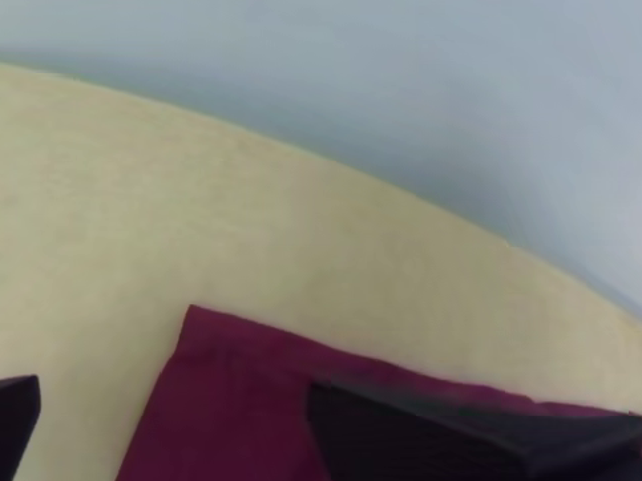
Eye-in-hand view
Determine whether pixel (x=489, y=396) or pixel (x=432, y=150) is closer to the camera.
Pixel (x=489, y=396).
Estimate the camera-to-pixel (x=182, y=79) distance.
21.7cm.
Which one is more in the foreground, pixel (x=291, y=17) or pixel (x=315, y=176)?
Pixel (x=291, y=17).
